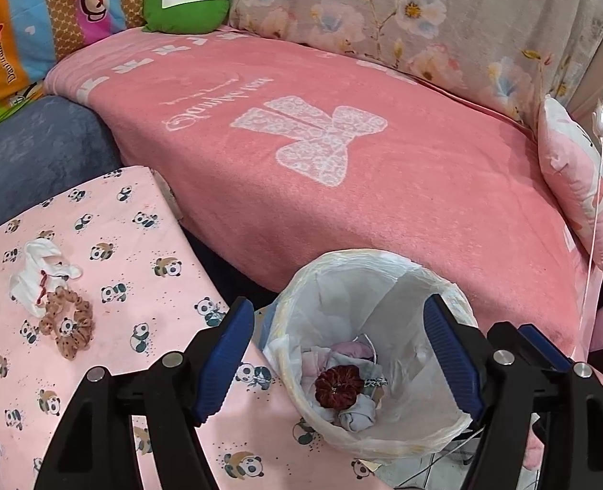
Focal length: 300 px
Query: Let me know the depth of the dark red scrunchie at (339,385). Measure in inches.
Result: Maybe 16.3 in.
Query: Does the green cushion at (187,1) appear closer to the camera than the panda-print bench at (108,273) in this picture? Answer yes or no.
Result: no
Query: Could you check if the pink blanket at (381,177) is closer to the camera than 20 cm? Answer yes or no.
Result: no
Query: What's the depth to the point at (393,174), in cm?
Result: Its depth is about 43.2 cm.
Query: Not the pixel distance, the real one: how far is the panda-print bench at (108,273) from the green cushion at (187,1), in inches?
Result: 40.2 in or so.
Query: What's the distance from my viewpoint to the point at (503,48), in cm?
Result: 53.7 cm.
